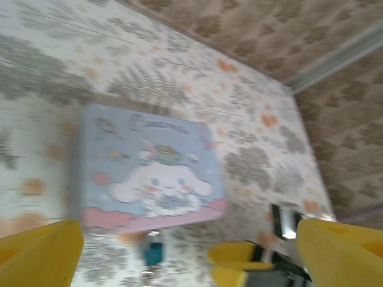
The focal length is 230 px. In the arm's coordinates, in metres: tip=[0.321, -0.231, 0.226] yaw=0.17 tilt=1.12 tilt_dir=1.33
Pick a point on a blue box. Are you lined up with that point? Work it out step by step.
Blue box: pixel (150, 170)
Where the gripper would land, going straight down: (67, 258)
Offset right in the picture ≈ 0.043 m
Offset up in the picture ≈ 0.081 m
Picture right, in the arm's axes = (cos(yaw), sin(yaw)) = (cos(0.17), sin(0.17)) = (0.986, 0.169)
Picture up, in the arm's axes = (-sin(yaw), cos(yaw)) = (-0.169, 0.986)
Move = offset right * picture right + offset up * picture up = 0.043 * (0.986, 0.169) + 0.081 * (-0.169, 0.986) = (0.029, 0.087) m
Goal = tip + move = (0.321, -0.231) + (0.029, 0.087) = (0.350, -0.144) m
Length of the move = sqrt(0.029^2 + 0.087^2) = 0.092 m
Lined up (within 0.02 m)? 0.092 >= 0.02, so no
